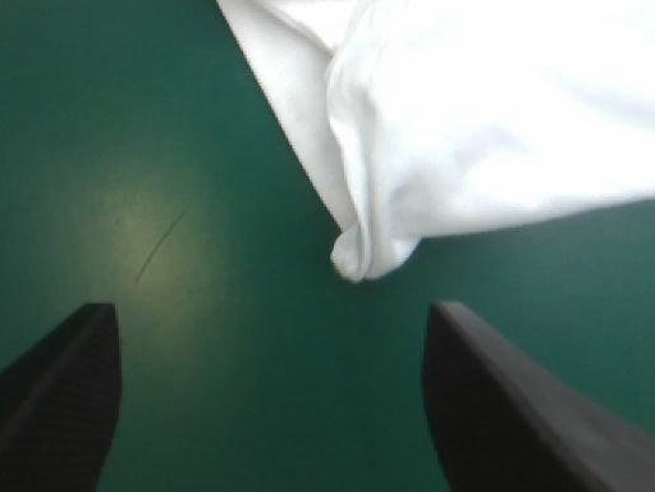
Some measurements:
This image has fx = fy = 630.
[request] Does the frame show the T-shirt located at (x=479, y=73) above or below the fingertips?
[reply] The T-shirt located at (x=479, y=73) appears above the fingertips in the frame.
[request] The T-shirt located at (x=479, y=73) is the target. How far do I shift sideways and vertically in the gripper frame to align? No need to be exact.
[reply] Shift 6 cm to the right and 4 cm up.
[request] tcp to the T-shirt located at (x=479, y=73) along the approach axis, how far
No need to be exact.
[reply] About 9 cm.
